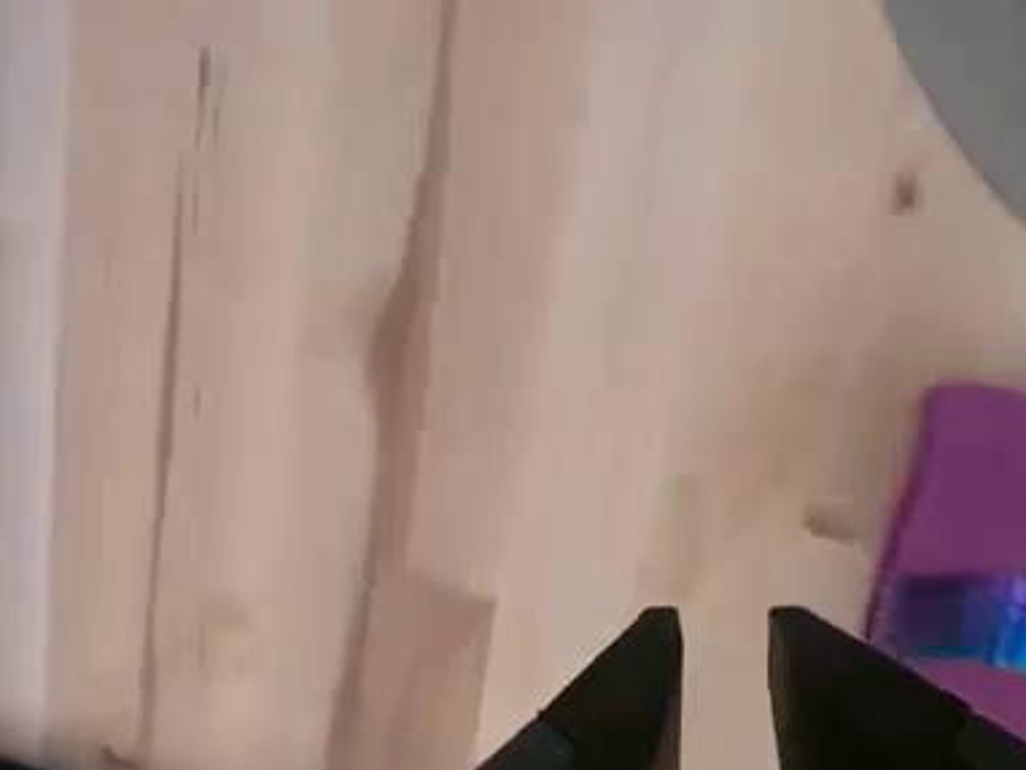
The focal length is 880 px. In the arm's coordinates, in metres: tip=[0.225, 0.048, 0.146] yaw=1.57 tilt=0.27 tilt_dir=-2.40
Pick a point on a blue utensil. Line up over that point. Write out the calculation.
Blue utensil: pixel (1019, 623)
Where the gripper would land: (777, 479)
Gap right in the image ≈ 0.068 m
Gap up in the image ≈ -0.038 m
Image right, in the arm's axes = (cos(yaw), sin(yaw)) = (cos(1.57), sin(1.57)) = (0.001, 1.000)
Image up, in the arm's axes = (-sin(yaw), cos(yaw)) = (-1.000, 0.001)
Move = gap right × image right + gap up × image up = 0.068 × (0.001, 1.000) + (-0.038) × (-1.000, 0.001) = (0.038, 0.068) m
New position = tip + move = (0.225, 0.048) + (0.038, 0.068) = (0.263, 0.116) m
Length of the move = √(0.038² + 0.068²) = 0.078 m
Already lined up (within 0.02 m)? 0.078 ≥ 0.02, so no
